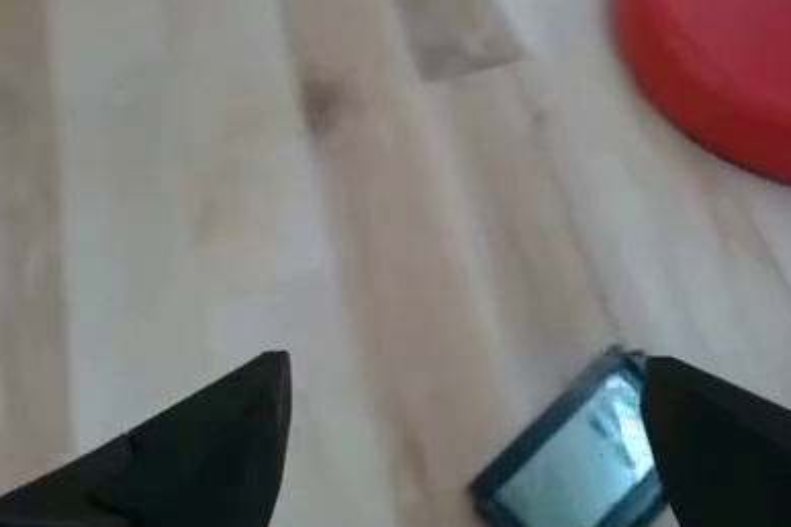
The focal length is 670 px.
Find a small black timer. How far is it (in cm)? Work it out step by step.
Location: (567, 499)
Opposite edges: (539, 418), (645, 525)
Apparent span = sqrt((645 - 539)**2 + (525 - 418)**2) = 151 px
Real span ~ 3.7 cm
Depth = focal length * real span / apparent span = 670 * 3.7 / 151 = 16.4 cm
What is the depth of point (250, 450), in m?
0.09
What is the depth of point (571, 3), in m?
0.24
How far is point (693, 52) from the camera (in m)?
0.20
